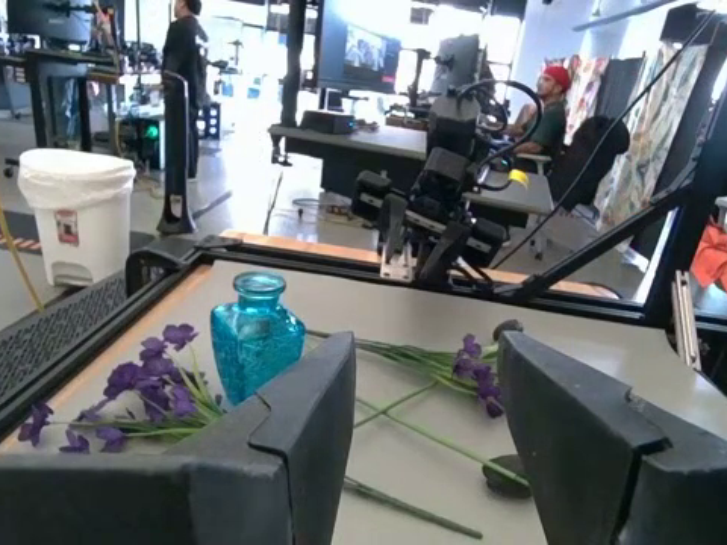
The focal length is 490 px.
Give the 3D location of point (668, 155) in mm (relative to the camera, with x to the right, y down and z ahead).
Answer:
(2375, -912, 3699)

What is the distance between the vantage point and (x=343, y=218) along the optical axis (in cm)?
402.5

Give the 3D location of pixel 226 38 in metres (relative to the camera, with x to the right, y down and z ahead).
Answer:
(-1.328, -2.274, 4.829)

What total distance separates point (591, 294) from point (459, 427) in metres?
0.48

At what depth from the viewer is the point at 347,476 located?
402 millimetres

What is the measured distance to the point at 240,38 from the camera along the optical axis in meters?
4.82

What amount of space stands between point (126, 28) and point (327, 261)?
182.51 inches

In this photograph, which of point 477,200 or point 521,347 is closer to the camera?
point 521,347

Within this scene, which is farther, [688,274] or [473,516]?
[688,274]

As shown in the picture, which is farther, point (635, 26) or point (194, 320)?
point (635, 26)

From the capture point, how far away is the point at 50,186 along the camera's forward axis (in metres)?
2.17

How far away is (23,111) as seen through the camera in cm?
488.2

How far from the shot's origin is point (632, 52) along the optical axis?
419.0cm

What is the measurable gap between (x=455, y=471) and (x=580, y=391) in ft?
1.26

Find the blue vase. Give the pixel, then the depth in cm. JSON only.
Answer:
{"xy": [256, 333], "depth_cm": 42.6}

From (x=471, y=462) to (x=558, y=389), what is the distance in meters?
0.39

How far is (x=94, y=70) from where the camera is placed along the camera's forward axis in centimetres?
379.0

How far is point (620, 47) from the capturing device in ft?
14.11
